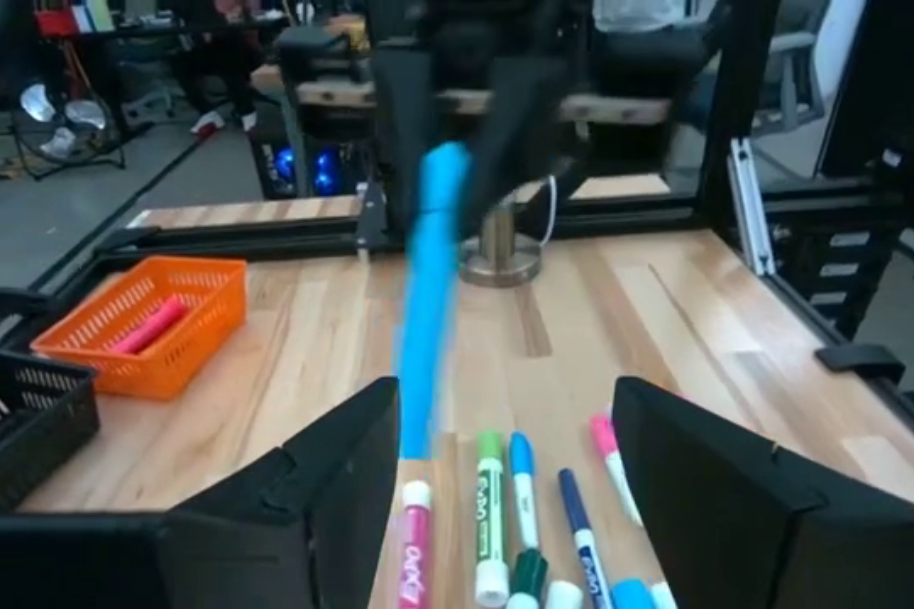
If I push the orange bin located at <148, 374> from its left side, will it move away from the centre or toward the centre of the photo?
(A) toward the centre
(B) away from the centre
(A)
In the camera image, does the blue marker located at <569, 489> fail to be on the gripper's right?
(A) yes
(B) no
(B)
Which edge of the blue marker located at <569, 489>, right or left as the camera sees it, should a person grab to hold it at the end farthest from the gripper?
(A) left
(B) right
(B)
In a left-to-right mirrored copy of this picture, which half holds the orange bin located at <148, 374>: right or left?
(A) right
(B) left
(A)
